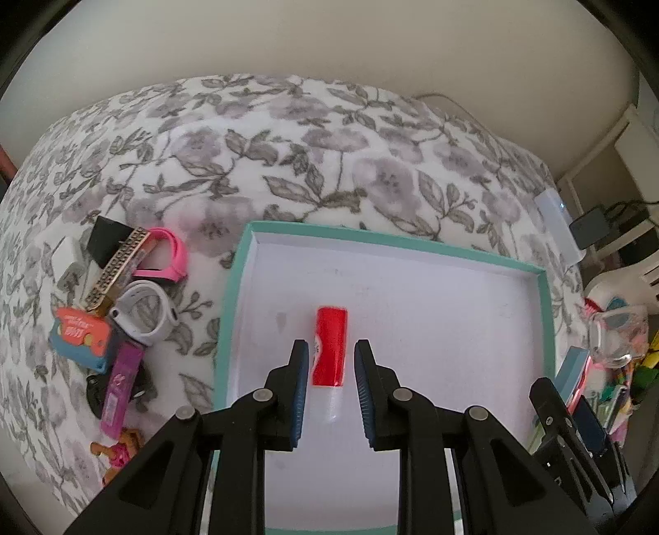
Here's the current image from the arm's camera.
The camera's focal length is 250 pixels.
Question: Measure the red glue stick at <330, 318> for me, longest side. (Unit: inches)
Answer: Somewhere around 1.9 inches.

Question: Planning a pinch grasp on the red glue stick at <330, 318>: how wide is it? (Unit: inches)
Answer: 0.7 inches or so.

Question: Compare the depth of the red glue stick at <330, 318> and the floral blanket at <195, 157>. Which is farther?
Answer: It would be the floral blanket.

